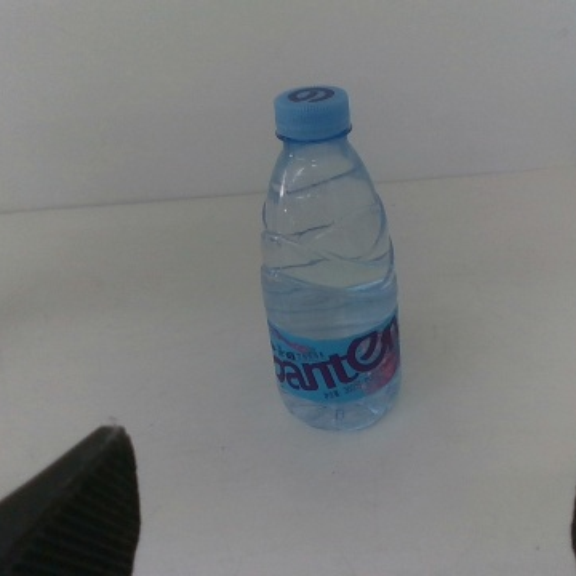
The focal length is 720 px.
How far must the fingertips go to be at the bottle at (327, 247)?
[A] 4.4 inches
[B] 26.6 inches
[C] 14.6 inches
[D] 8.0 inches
[D] 8.0 inches
